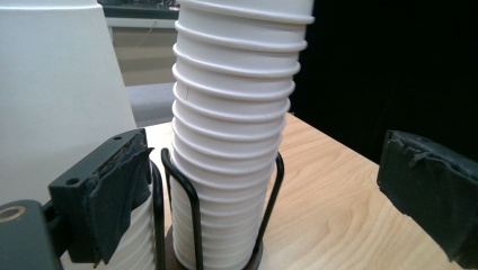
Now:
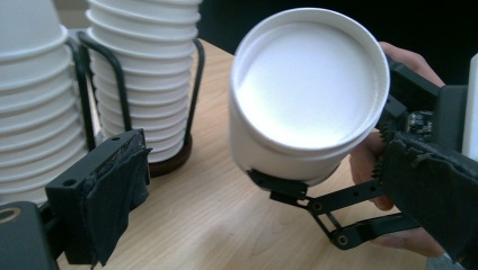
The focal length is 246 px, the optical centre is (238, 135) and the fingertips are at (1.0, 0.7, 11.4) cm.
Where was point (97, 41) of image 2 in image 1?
[177, 167]
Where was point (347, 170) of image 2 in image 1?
out of view
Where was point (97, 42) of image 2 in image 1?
[177, 168]
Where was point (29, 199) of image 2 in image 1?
out of view
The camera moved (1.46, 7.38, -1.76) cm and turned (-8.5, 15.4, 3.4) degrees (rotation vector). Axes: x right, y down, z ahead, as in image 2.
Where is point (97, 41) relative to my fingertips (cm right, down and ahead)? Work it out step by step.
In image 1: (177, 167)
Lens distortion: small
Without the rotation = (177, 167) rotated by (8.5, -15.4, -3.4) degrees = (102, 138)
Disparity in y = 138 − 41 = 97 px
Pixels from centre = 138 − 135 = 3 px
Depth = (focal length × move down − pixels from centre × move ahead) ÷ disparity = (246 × 7.38 − 3 × (-1.76)) ÷ 97 = (1815.48 − (-5.28)) ÷ 97 = 1820.76 ÷ 97 = 18.8 cm
Right of the camera ≈ -10.9 cm
Down from the camera ≈ -7.3 cm
From the fingertips = (right, down, depth) − fingertips = (-10.9, -7.3, 18.8) − (1.0, 0.7, 11.4) = (-11.9, -8.0, 7.4) cm
If I closed now, would that point be between the fingertips? no
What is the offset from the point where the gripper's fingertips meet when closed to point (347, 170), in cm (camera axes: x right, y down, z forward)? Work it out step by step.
In image 1: out of view, so can't triangulate
Estimated depth ≈ 33.2 cm
Right of the camera = (x − centre x) × depth ÷ focal length = (347 − 238) × 33.2 ÷ 246 = 14.7 cm
Down from the camera = (y − centre y) × depth ÷ focal length = (170 − 135) × 33.2 ÷ 246 = 4.7 cm
From the fingertips = (right, down, depth) − fingertips = (14.7, 4.7, 33.2) − (1.0, 0.7, 11.4) = (13.7, 4.0, 21.8) cm
If I closed now, would that point be between the fingertips? no
